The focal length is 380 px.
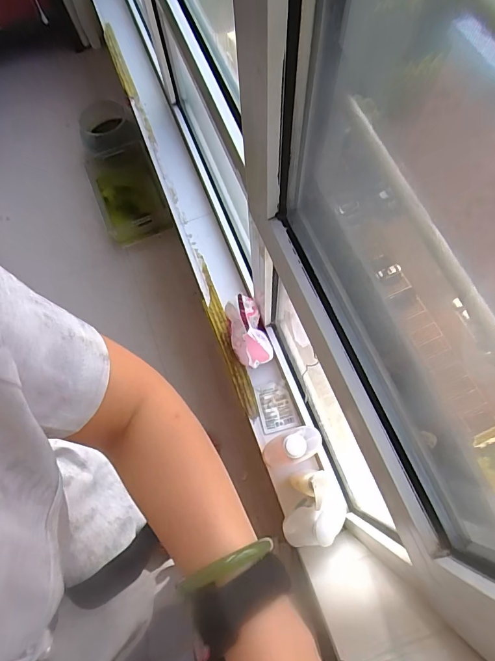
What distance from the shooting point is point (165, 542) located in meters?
0.25

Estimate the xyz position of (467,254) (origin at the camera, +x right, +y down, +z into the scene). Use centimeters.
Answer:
(46.8, -16.1, 80.9)

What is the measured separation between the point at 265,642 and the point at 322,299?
0.31 metres

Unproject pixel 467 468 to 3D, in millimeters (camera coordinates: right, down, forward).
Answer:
(193, 121, 333)

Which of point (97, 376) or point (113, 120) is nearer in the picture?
point (97, 376)

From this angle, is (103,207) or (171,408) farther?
(103,207)

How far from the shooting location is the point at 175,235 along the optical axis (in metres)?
1.53

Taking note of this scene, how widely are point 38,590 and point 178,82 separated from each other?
1352 millimetres

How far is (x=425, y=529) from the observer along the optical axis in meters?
0.35

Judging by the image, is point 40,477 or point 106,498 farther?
point 106,498

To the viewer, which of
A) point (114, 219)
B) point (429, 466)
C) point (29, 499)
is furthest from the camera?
point (114, 219)

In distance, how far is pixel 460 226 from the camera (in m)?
0.80

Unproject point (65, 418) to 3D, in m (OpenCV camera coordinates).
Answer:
(-0.111, 0.053, 0.232)

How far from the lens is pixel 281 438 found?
73.4cm

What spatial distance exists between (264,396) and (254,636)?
2.432 ft

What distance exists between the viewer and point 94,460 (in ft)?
1.32

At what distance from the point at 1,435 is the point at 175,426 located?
0.11m

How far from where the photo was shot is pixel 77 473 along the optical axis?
37.7 centimetres

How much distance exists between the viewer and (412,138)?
1.962 ft

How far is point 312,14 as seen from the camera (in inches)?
10.58

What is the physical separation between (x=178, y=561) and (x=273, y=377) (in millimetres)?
736

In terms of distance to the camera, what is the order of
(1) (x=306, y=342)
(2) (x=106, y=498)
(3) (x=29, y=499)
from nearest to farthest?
(3) (x=29, y=499), (2) (x=106, y=498), (1) (x=306, y=342)

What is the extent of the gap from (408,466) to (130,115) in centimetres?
182.0
